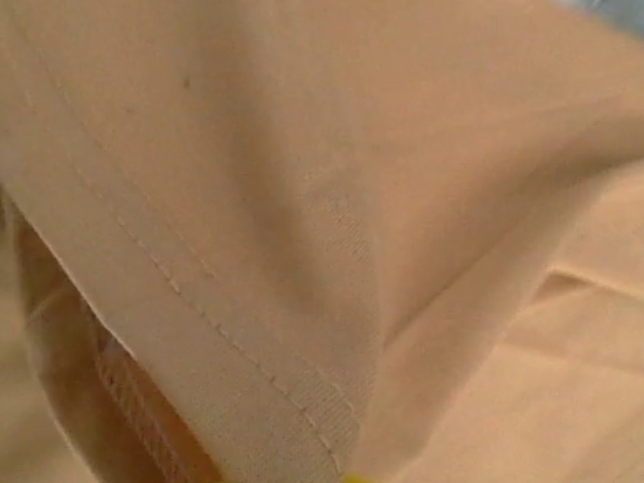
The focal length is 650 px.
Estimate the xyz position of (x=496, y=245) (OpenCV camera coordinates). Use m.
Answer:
(0.049, 0.001, 0.187)

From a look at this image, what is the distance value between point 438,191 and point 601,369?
8.9 cm

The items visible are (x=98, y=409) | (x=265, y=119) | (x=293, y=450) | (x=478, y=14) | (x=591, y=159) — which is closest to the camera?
(x=293, y=450)

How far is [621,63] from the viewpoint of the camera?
202 millimetres

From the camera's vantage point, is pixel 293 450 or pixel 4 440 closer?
pixel 293 450

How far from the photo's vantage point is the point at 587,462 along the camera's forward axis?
0.718 feet

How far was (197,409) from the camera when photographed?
0.080 m

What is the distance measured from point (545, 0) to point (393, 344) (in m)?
0.106

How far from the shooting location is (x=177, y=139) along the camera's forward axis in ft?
0.458

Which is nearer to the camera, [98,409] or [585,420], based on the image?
[98,409]

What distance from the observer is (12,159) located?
11.6 centimetres

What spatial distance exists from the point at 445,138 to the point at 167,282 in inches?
4.07

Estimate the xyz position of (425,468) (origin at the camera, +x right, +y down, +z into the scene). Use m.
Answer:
(0.030, 0.066, 0.189)

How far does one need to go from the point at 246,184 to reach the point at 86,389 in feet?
0.183

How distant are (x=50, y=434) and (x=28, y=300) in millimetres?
31

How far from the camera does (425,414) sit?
178 millimetres

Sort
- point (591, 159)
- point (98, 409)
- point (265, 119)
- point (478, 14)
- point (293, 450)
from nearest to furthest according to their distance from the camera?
point (293, 450) → point (98, 409) → point (265, 119) → point (478, 14) → point (591, 159)

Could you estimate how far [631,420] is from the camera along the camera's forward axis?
0.744 ft

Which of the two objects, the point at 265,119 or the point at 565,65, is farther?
the point at 565,65

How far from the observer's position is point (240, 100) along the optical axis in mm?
147

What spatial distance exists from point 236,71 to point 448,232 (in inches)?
2.91

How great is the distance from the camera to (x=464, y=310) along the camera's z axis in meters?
0.181

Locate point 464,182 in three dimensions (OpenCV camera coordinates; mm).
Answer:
(39, -16, 183)
